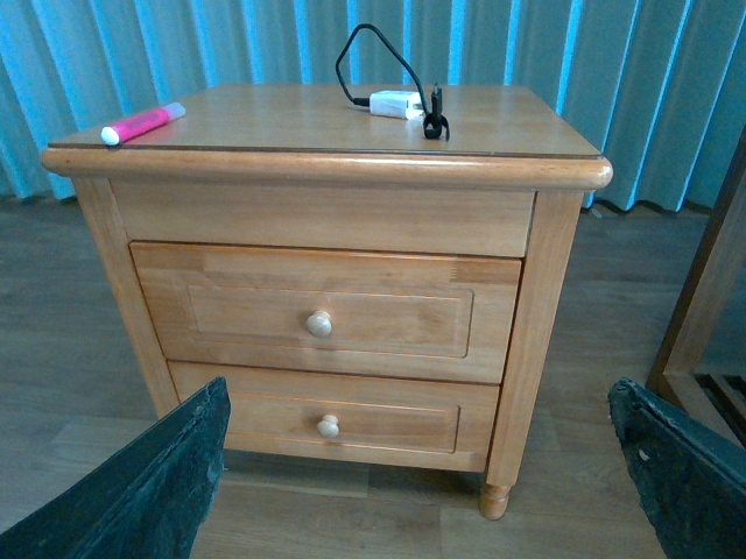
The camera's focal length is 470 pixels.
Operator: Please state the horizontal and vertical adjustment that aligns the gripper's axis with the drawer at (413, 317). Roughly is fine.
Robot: 3 cm right / 18 cm down
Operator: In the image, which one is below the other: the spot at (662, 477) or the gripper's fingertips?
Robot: the spot at (662, 477)
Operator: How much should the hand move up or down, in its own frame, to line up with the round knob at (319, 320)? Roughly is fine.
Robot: 18 cm down
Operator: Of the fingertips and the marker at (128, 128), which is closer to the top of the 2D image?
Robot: the marker at (128, 128)
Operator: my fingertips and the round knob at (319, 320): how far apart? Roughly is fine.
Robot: 35 cm
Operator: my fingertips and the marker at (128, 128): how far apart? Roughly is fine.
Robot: 42 cm
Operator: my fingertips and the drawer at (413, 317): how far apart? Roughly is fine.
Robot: 35 cm
